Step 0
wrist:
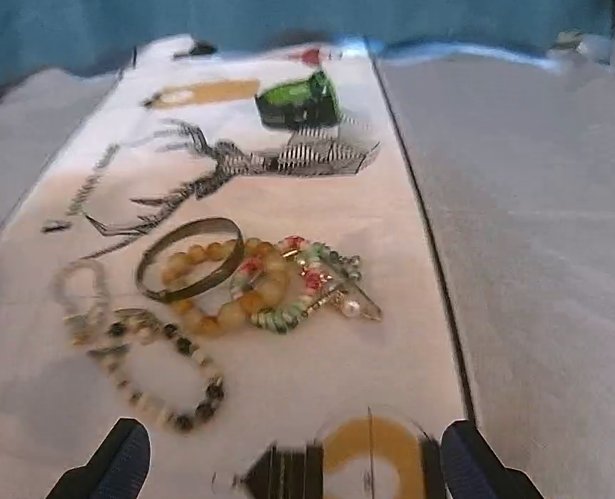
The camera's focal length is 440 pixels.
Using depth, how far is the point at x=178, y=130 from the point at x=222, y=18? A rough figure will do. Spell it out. Twenty centimetres
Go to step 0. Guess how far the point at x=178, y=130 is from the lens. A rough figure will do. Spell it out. Thirty-seven centimetres
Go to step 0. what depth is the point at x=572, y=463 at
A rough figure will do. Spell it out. Fourteen centimetres
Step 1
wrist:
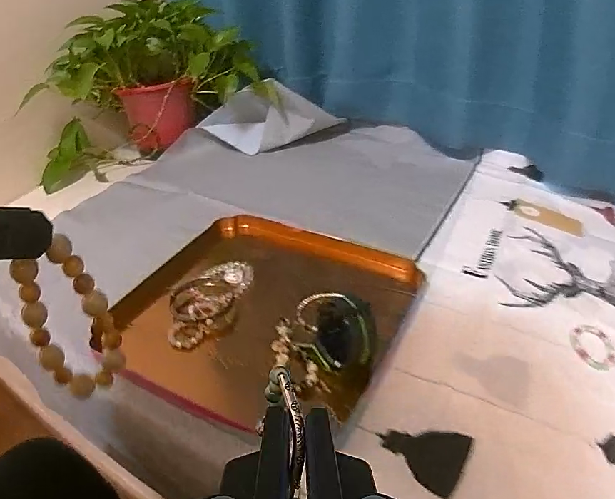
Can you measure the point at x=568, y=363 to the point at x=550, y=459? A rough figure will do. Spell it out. Eleven centimetres
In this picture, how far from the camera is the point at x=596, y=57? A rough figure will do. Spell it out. Fifty centimetres
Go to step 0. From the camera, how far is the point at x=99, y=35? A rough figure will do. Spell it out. Forty-nine centimetres
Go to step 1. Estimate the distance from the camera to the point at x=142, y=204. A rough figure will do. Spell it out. Sixty centimetres
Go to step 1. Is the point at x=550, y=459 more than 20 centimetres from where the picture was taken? Yes
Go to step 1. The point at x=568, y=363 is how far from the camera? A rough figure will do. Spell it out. Thirty-three centimetres
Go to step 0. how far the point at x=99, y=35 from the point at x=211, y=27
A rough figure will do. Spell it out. Fifteen centimetres
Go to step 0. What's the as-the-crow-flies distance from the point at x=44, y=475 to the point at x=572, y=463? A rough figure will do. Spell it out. Twenty-three centimetres
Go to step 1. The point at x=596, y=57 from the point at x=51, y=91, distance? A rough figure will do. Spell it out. Ninety centimetres
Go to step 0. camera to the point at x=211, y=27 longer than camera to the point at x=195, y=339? Yes
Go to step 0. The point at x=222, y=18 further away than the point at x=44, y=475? Yes
